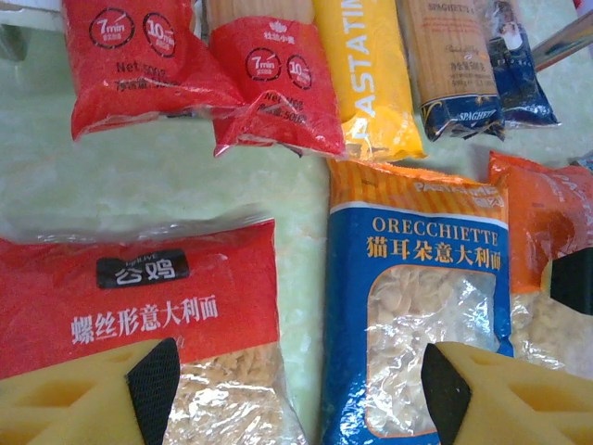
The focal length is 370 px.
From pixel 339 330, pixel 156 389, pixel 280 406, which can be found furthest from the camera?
pixel 339 330

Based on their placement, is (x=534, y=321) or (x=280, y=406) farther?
(x=534, y=321)

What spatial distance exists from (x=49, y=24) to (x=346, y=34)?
182mm

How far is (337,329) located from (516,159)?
0.953ft

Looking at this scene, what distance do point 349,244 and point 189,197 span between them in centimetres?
12.7

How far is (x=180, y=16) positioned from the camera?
0.658 feet

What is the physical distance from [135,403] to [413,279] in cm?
24.9

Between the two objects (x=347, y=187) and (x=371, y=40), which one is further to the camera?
(x=347, y=187)

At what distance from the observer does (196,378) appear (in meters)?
0.202

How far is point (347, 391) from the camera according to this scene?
0.259 meters

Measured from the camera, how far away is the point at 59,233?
23.2cm

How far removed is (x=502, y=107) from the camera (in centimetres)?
32.0

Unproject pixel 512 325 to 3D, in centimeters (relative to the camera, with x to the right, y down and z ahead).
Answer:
(21.9, 10.5, 36.5)

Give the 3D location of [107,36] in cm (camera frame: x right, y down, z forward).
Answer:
(-8.7, -8.5, 16.6)

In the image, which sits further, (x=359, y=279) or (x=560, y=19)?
(x=560, y=19)

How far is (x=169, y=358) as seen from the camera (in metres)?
0.074

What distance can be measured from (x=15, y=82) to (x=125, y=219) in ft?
0.378

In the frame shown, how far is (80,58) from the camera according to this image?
167 millimetres

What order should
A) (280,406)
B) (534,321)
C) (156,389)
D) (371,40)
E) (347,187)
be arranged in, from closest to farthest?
(156,389) < (280,406) < (371,40) < (347,187) < (534,321)

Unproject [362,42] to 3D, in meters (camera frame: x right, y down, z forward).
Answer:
(0.046, -0.124, 0.249)

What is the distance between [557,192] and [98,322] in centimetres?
45.7

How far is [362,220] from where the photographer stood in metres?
0.286

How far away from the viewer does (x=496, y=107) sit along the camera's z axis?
0.967ft
